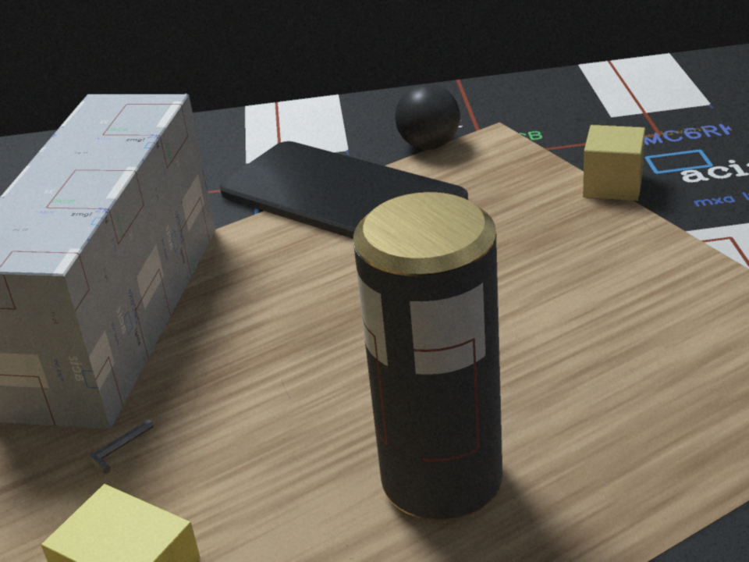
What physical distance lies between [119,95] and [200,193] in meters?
0.072

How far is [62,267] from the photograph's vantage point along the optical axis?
482 millimetres

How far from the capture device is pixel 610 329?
55.9 cm

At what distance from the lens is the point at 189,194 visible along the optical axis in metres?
0.623

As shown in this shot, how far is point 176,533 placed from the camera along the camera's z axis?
0.442 meters

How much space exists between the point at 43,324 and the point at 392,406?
172 millimetres

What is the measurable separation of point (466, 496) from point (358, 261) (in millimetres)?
116

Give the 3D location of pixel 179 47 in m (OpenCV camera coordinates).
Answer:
(-0.172, -0.206, 0.971)

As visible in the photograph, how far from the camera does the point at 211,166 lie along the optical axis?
0.739m

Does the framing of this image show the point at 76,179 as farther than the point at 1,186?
No

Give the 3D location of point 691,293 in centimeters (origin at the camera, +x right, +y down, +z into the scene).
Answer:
(16.7, 0.7, 57.8)

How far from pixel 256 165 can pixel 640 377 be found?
0.996 ft

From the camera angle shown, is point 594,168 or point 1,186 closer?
point 594,168

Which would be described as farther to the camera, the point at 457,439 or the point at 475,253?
the point at 457,439

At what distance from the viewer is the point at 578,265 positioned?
608 millimetres

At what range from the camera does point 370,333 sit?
0.419 metres

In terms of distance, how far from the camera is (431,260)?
0.388 meters

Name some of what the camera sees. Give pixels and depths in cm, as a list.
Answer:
- block (613, 162): 64.5 cm
- can (433, 351): 40.7 cm
